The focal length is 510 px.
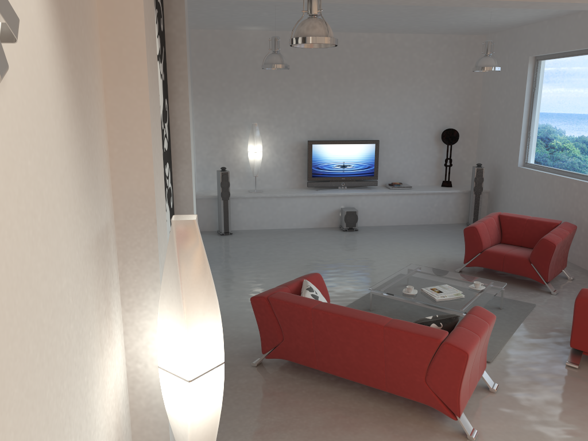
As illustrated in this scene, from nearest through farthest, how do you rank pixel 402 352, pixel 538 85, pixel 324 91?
pixel 402 352
pixel 538 85
pixel 324 91

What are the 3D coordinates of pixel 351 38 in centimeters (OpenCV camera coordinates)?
(106, -334, 932)

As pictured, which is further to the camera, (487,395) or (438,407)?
(487,395)

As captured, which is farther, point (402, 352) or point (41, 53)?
point (402, 352)

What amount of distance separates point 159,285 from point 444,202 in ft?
26.0

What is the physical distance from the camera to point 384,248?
26.5 ft

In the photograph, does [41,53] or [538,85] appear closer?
[41,53]

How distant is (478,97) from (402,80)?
1582 mm

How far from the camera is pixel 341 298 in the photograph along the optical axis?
19.8ft

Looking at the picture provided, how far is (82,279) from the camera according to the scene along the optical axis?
1914 millimetres

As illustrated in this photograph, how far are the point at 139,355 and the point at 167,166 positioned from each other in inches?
99.8

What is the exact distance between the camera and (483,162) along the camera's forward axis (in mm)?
9881

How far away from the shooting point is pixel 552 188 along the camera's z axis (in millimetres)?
7803

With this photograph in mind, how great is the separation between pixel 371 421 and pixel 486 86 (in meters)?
7.83

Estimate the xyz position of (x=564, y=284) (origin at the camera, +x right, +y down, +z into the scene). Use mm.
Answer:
(3470, 822, 6540)

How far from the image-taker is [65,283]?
171 centimetres

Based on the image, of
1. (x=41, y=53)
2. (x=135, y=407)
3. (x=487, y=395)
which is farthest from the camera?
(x=487, y=395)

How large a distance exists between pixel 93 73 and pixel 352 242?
262 inches

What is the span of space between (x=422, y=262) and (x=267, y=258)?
2.27 metres

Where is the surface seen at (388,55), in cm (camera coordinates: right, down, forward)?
(176, -307, 948)

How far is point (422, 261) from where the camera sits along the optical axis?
7460mm

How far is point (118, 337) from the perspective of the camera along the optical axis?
2495 mm

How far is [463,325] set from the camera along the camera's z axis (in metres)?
3.68
